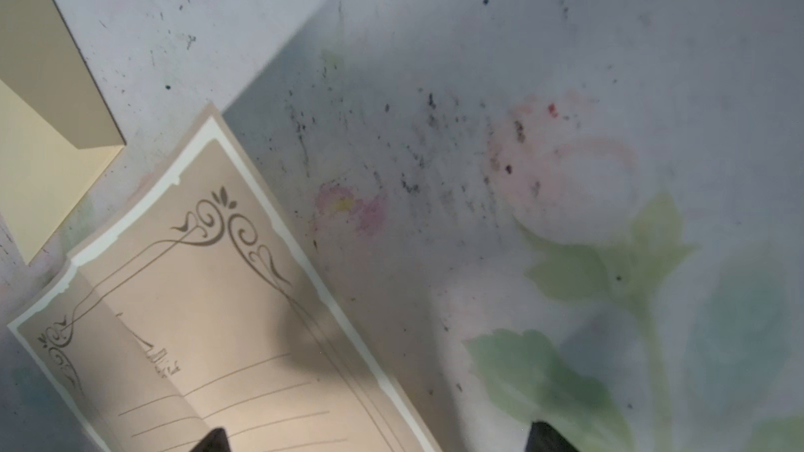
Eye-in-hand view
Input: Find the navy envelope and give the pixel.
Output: Navy envelope not visible.
Input: With respect to the gripper, is the yellow envelope at <16, 153> located on the left or on the right?
Output: Left.
